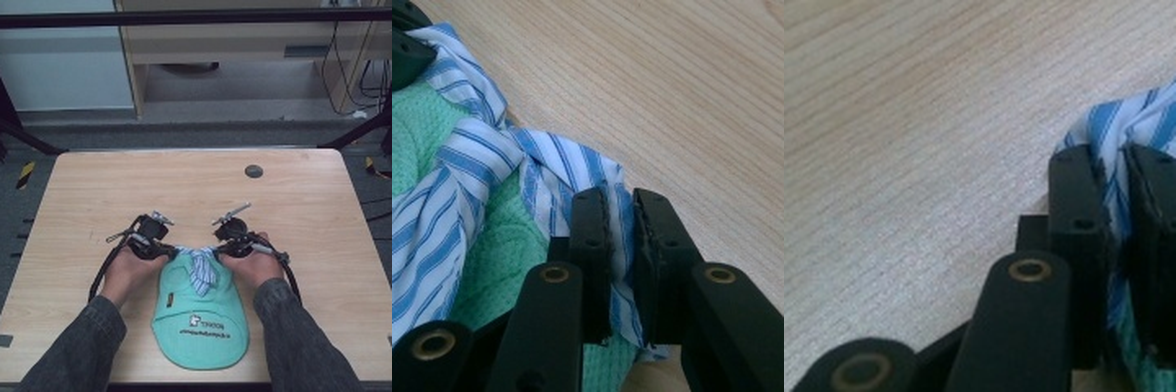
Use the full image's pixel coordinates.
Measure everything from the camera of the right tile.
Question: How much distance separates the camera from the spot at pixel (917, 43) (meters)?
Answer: 0.121

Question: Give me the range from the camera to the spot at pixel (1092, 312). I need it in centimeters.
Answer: 7.4

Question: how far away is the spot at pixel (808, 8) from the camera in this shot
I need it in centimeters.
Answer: 12.3

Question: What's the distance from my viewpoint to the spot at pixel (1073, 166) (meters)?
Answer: 0.087

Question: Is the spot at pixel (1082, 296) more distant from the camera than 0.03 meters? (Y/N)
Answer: Y

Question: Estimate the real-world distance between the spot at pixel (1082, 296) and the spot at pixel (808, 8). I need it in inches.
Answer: 3.7

